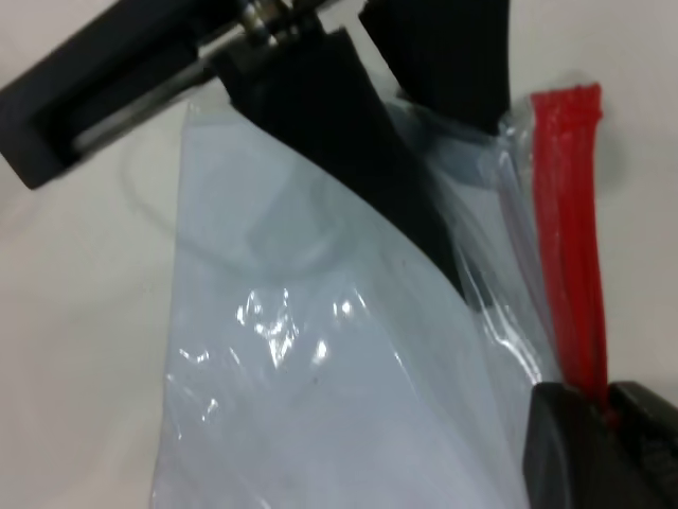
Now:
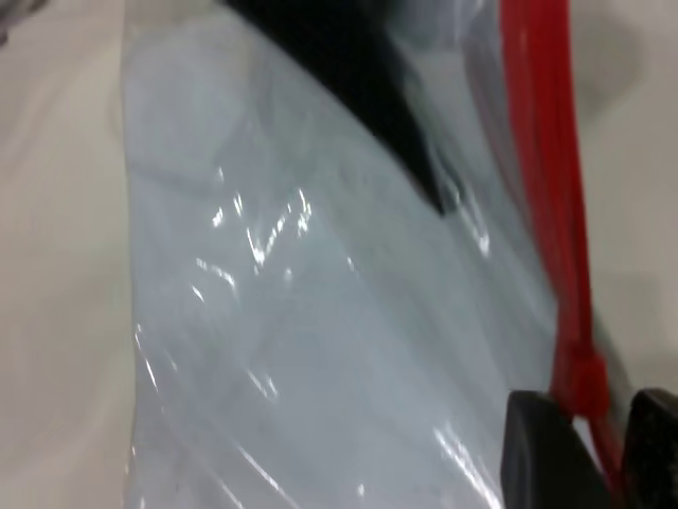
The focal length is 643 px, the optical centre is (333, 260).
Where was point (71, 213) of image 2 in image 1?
[65, 251]
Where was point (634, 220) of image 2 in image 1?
[608, 266]
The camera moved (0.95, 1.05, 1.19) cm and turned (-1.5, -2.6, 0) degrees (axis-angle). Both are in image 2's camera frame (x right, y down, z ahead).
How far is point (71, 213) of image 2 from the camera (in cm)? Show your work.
Same point in image 1: (65, 251)
Lens distortion: small
Corrected for the turn = (65, 251) rotated by (1.5, 2.6, 0) degrees = (98, 234)
Disparity in x = 98 − 71 = 27 px
Pixels from centre = 98 − 333 = -235 px
Depth = (focal length × move right − pixels from centre × move ahead) ÷ disparity = (643 × 0.95 − (-235) × 1.19) ÷ 27 = (610.85 − (-279.65)) ÷ 27 = 890.5 ÷ 27 = 33.0 cm
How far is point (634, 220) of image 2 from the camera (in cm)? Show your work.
Same point in image 1: (608, 266)
Lens distortion: small
Corrected for the turn = (608, 266) rotated by (1.5, 2.6, 0) degrees = (643, 249)
Disparity in y = 249 − 220 = 29 px
Pixels from centre = 249 − 260 = -11 px
Depth = (focal length × move down − pixels from centre × move ahead) ÷ disparity = (643 × 1.05 − (-11) × 1.19) ÷ 29 = (675.15 − (-13.09)) ÷ 29 = 688.24 ÷ 29 = 23.7 cm
